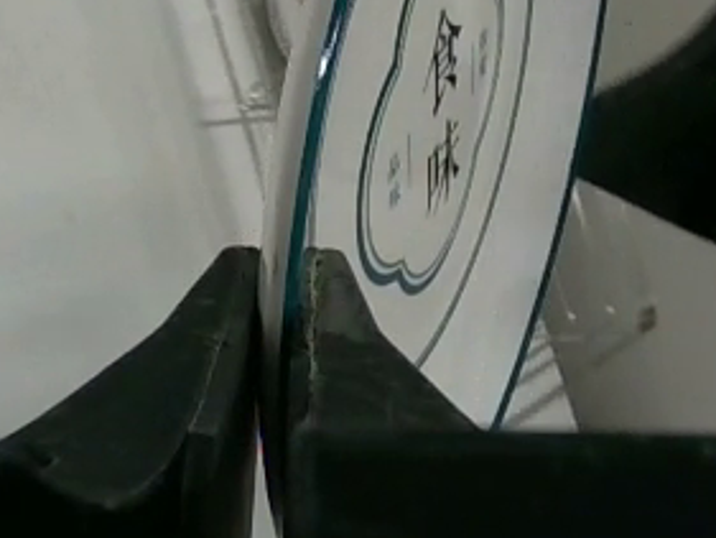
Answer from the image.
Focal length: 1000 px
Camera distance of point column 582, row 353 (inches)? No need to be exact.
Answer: ~36 in
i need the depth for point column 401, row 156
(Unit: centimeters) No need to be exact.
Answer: ~18 cm
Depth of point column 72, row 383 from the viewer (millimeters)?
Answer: ~448 mm
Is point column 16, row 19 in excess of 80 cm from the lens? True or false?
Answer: false
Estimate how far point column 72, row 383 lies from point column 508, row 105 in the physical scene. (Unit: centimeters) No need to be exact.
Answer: ~29 cm
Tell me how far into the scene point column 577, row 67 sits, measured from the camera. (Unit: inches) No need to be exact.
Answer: ~10 in
